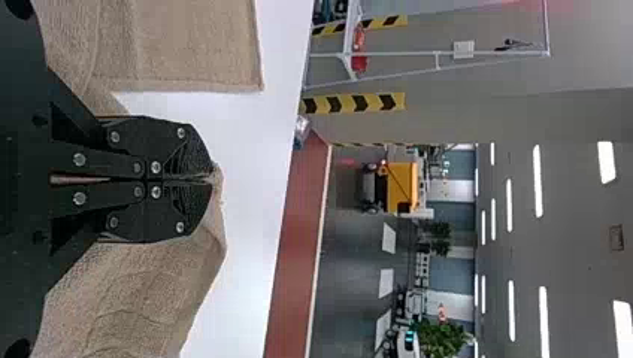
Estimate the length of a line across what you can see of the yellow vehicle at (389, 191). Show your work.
Real size ≈ 70.7 cm
Endpoints: (389, 212), (391, 163)
Size in the image = √((391 − 389)² + (212 − 163)²) = 49 px
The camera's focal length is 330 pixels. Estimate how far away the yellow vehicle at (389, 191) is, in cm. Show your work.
Depth = focal length × real size ÷ size in the image = 330 × 70.7 ÷ 49 = 476.1 cm
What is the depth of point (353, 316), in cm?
442.0
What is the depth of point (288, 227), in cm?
246.5
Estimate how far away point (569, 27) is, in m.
1.913
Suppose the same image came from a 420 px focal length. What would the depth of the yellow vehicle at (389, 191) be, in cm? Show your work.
Depth = focal length × real size ÷ size in the image = 420 × 70.7 ÷ 49 = 606.0 cm
